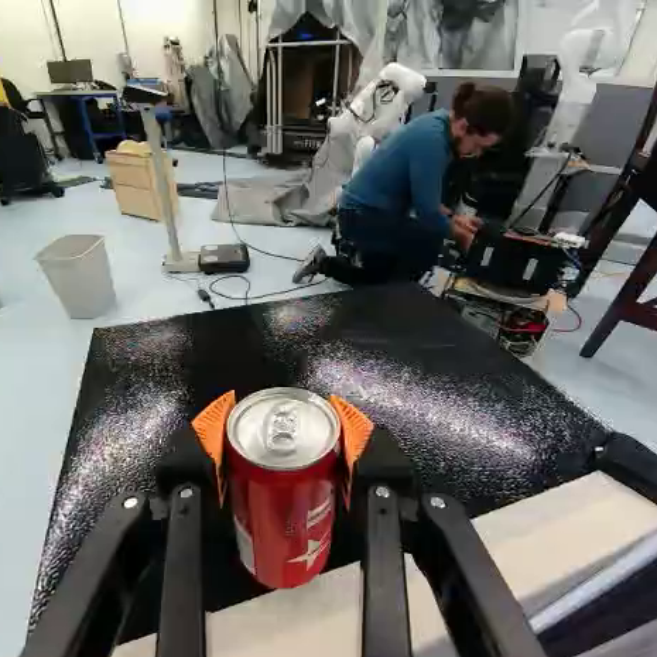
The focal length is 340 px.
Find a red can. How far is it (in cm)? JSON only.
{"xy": [281, 430], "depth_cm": 16.6}
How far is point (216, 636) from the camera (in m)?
0.20
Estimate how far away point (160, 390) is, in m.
0.36
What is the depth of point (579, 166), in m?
2.11
